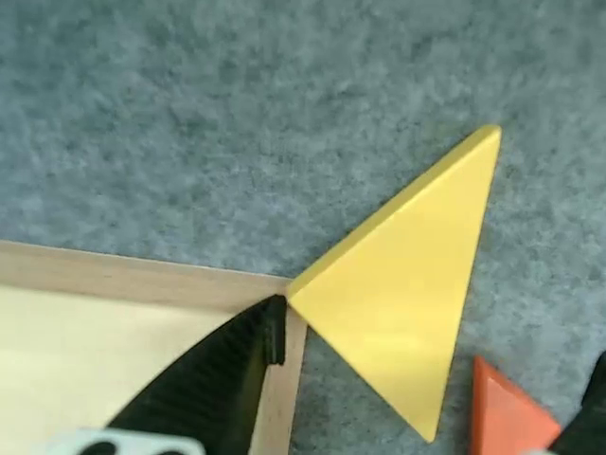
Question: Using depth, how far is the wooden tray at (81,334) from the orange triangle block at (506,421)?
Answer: I'd say 0.130 meters.

